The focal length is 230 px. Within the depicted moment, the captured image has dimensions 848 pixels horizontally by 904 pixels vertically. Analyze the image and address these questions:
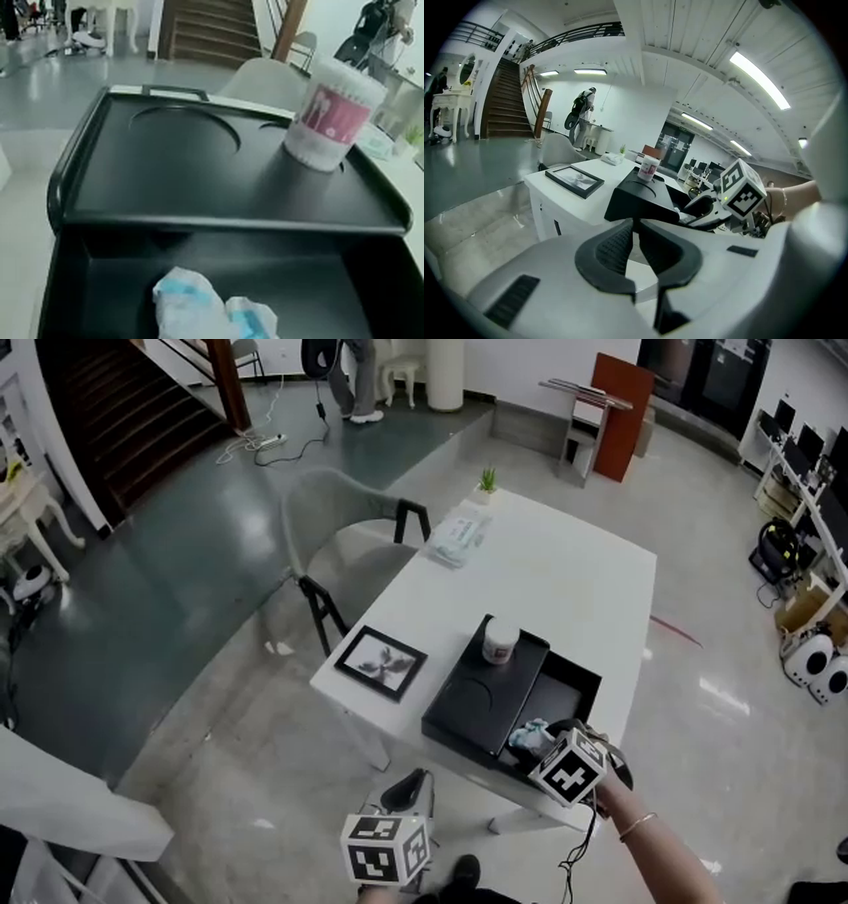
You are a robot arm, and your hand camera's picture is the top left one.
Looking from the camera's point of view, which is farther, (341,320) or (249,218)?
(341,320)

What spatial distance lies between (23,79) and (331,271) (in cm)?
301.2

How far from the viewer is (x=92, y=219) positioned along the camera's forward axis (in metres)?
0.091

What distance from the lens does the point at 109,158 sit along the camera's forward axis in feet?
0.415

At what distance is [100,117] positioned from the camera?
0.156 metres

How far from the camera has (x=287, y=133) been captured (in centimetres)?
20.0

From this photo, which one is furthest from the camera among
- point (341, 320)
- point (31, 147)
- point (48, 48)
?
point (48, 48)

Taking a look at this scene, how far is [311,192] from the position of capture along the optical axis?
148 millimetres

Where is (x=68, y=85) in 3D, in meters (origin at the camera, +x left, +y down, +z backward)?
(1.314, -0.860, -1.976)

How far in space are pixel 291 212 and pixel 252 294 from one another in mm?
66

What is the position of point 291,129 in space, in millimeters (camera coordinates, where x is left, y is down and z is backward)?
(-66, -35, -192)

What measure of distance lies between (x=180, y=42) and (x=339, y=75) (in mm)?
3400

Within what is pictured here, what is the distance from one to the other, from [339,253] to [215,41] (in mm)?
3501

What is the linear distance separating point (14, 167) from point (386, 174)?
1.752m

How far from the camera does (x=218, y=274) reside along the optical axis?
148mm

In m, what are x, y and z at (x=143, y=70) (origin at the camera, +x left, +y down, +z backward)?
(0.736, -1.123, -2.498)

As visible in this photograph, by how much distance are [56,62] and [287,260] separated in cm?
335.4

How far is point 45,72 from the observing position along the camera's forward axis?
7.320 feet

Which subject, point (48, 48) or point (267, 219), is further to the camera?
point (48, 48)

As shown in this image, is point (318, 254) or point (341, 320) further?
point (318, 254)

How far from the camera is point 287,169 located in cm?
16.3

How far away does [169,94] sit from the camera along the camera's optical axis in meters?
0.403

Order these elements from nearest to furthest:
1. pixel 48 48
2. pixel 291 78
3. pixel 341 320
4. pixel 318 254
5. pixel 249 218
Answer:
1. pixel 249 218
2. pixel 341 320
3. pixel 318 254
4. pixel 291 78
5. pixel 48 48
